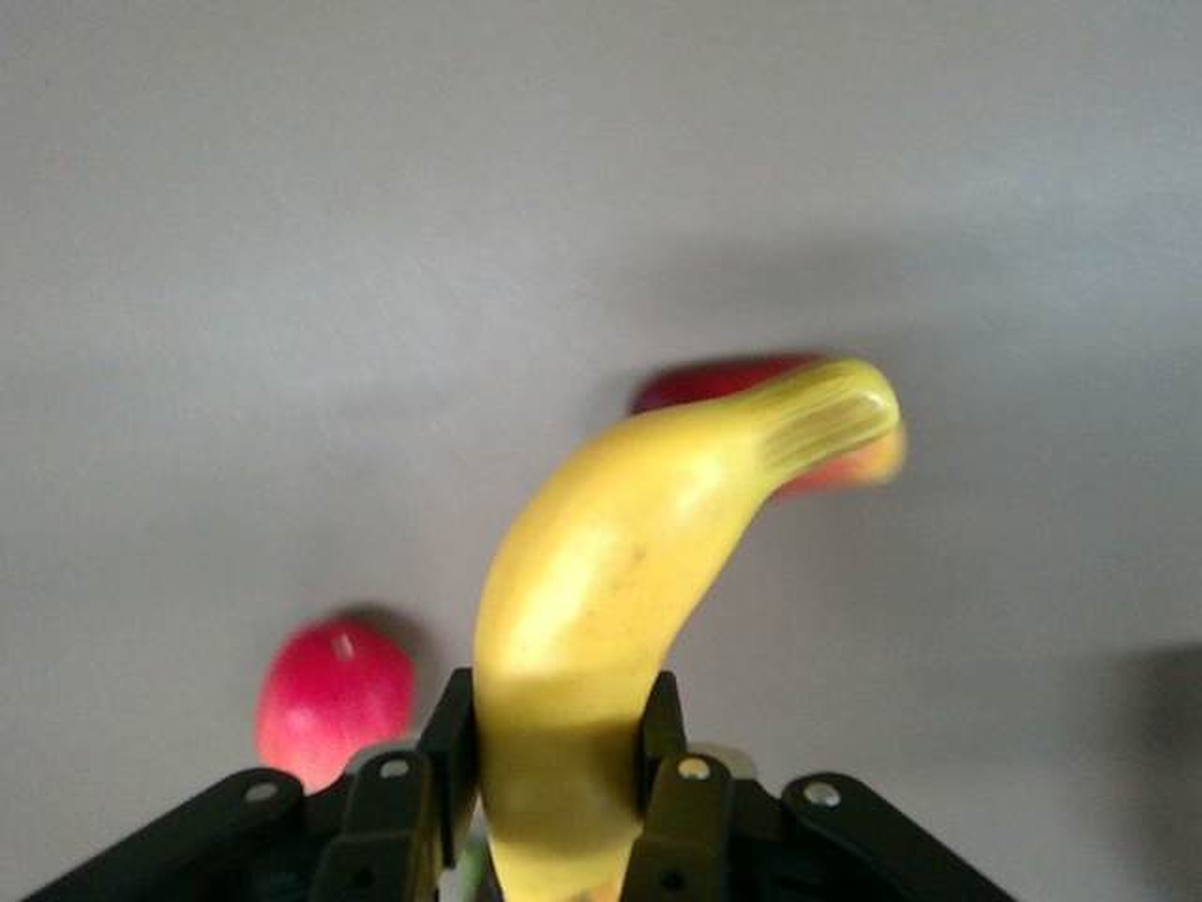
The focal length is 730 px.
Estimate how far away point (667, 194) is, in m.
0.339
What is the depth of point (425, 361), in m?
0.360
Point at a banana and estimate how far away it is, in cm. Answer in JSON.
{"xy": [603, 568], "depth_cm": 12.0}
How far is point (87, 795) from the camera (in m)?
0.420
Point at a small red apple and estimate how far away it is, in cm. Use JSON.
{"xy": [335, 696], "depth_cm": 33.5}
